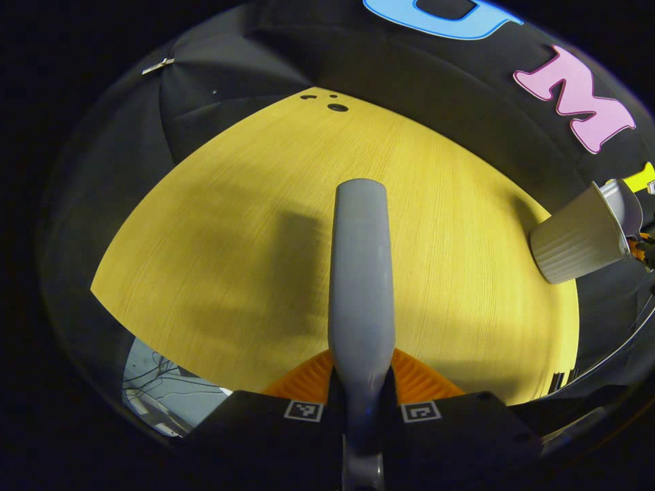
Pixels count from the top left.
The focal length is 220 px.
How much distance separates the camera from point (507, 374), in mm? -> Estimated at 204 millimeters.
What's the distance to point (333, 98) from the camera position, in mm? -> 504 millimeters or so.
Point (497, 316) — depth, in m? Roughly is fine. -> Roughly 0.26 meters from the viewpoint.
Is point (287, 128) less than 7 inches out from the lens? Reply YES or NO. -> NO
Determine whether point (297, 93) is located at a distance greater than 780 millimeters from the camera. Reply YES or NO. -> NO
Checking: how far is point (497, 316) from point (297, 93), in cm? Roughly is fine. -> Just about 77 centimeters.
